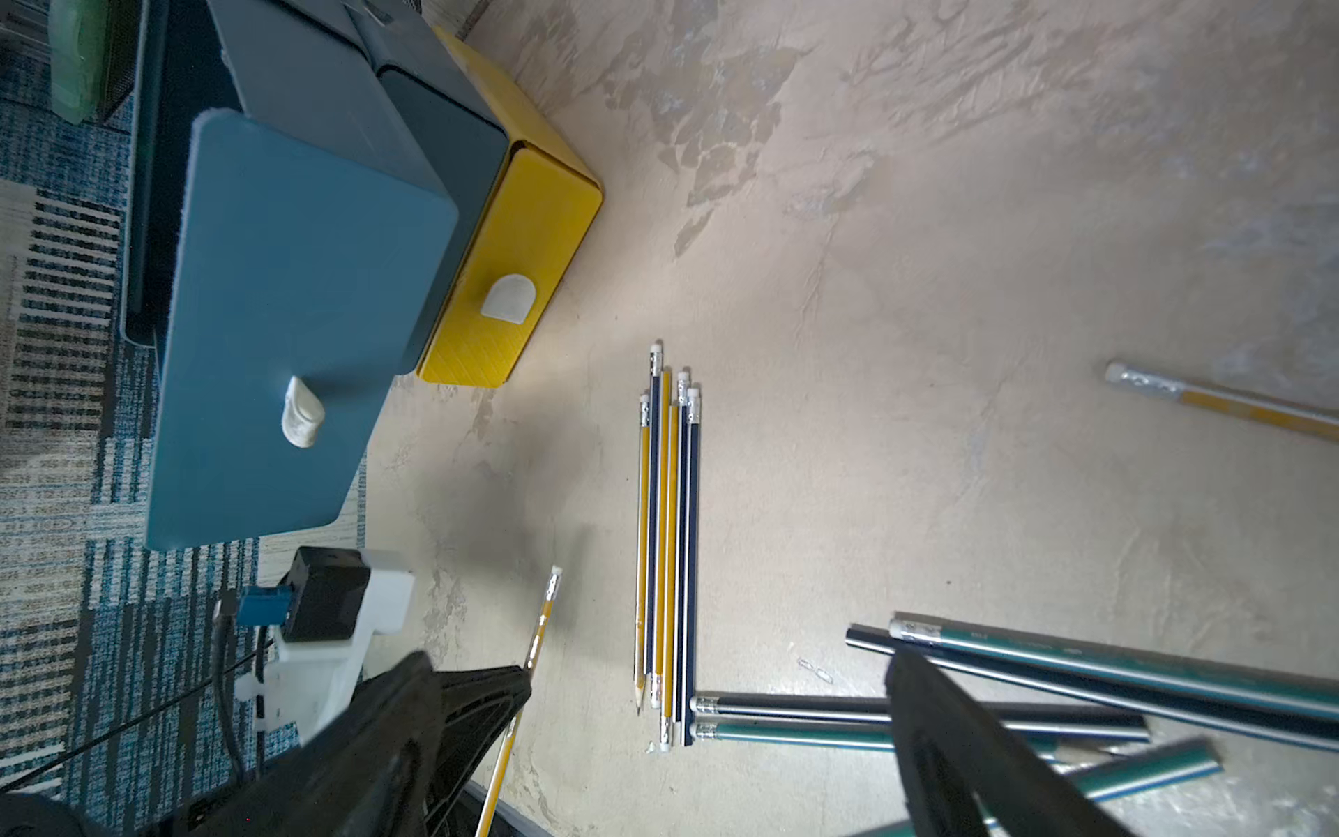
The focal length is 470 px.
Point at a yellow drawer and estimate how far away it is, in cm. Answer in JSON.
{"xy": [546, 201], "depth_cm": 31.5}
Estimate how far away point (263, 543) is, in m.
0.609
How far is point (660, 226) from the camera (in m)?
0.308
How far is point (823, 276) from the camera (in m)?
0.233
